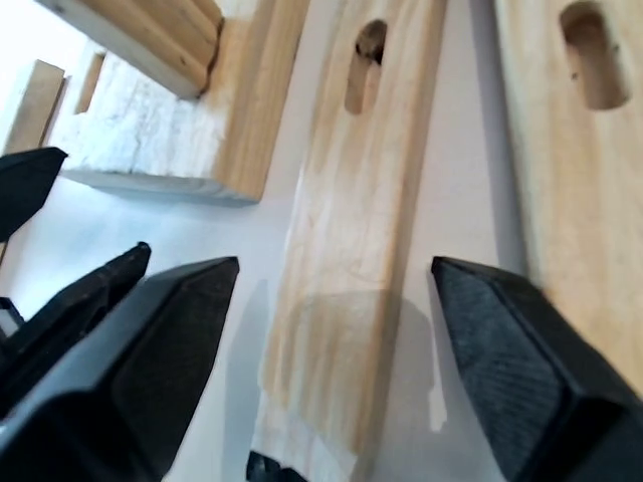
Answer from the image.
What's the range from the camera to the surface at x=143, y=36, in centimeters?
Looks like 10.2 cm.
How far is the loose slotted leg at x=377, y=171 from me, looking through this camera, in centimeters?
The camera is 9.8 cm from the loose slotted leg at x=377, y=171.
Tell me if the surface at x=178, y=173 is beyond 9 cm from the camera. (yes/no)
yes
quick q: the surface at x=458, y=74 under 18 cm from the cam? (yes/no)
yes
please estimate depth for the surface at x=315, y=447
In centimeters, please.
9.2 cm or so.
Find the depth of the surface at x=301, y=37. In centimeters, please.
Estimated at 15.2 cm.
